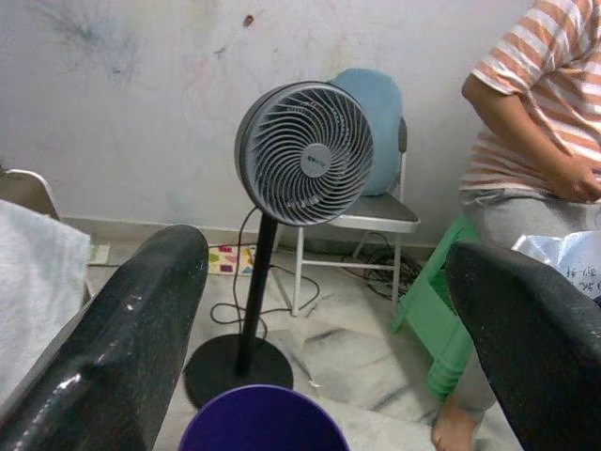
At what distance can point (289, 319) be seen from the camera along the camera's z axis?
1.283 meters

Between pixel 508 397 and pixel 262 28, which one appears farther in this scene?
pixel 262 28

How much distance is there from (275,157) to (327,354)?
2.457 ft

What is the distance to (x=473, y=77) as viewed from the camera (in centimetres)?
93.6

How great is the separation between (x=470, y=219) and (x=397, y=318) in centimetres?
45.6

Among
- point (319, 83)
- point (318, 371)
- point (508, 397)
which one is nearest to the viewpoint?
point (508, 397)

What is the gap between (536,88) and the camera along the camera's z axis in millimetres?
922

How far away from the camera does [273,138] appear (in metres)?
0.649

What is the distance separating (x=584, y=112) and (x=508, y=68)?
0.687ft

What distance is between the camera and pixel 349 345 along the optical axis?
1.251 m

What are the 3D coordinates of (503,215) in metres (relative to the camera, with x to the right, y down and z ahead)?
(0.490, -0.022, 0.930)

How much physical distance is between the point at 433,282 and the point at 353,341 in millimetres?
326

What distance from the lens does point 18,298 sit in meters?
0.220

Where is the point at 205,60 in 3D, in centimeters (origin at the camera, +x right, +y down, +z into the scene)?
(-32.4, -54.4, 126.7)

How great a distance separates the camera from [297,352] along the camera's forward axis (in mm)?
1166

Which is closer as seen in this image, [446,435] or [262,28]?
[446,435]

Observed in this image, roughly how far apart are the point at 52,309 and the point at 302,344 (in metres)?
1.030

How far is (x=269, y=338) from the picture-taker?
3.898 feet

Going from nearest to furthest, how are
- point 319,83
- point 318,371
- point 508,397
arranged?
1. point 508,397
2. point 319,83
3. point 318,371

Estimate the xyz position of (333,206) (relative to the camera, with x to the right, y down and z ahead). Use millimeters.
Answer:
(60, -36, 739)

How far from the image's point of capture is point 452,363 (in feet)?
3.574

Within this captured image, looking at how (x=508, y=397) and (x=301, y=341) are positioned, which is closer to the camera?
(x=508, y=397)

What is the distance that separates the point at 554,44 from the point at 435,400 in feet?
3.219
